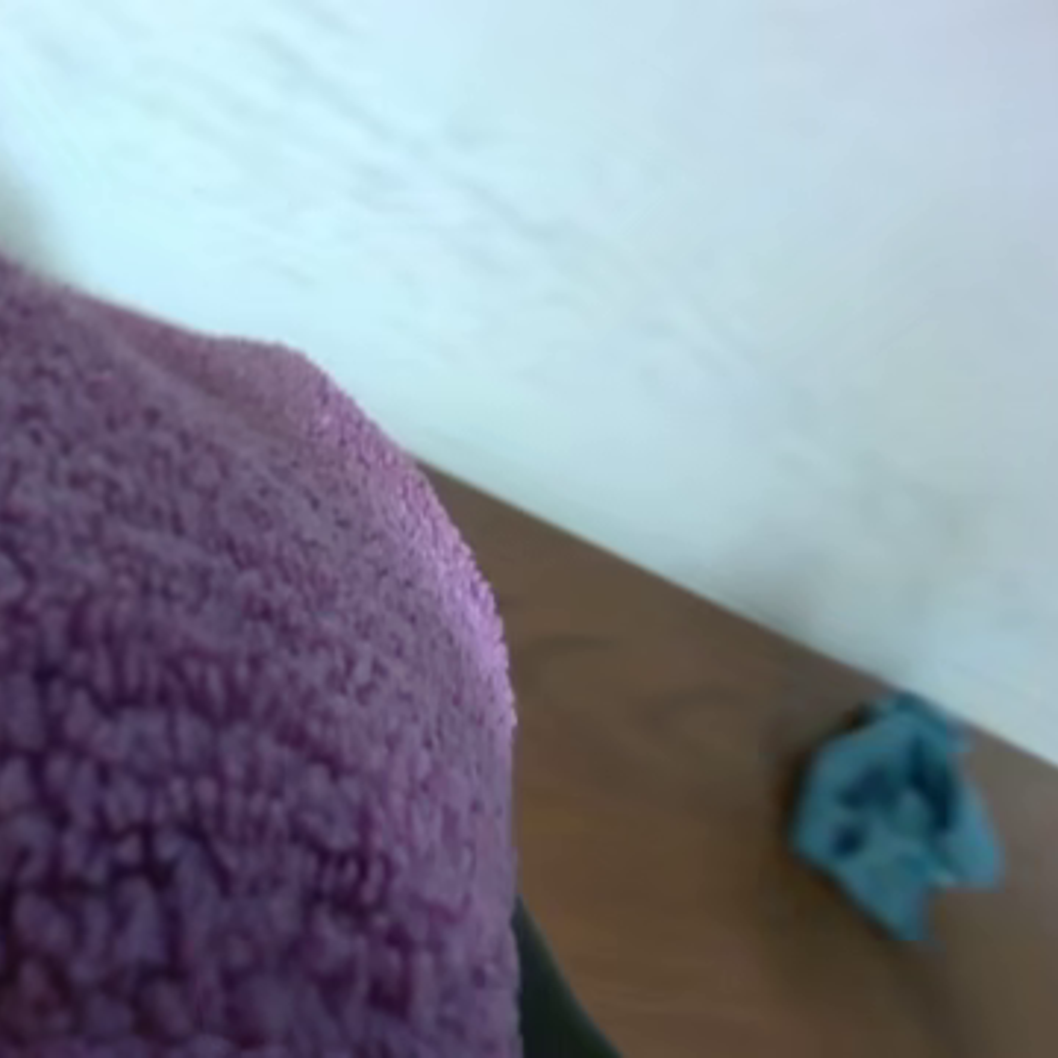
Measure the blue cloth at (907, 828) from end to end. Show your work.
Physical span ≈ 13.1 cm
Edge pixels: (839, 738), (951, 886)
Span in pixels = √((951 - 839)² + (886 - 738)²) = 186 px
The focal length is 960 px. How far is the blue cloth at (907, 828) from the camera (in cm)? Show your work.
Depth = focal length · physical span / span in pixels = 960 · 13.1 / 186 = 67.6 cm
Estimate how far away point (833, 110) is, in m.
0.403
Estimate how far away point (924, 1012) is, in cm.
65.2
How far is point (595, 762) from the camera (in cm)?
54.8
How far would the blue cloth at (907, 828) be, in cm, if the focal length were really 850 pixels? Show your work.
Depth = focal length · physical span / span in pixels = 850 · 13.1 / 186 = 59.9 cm
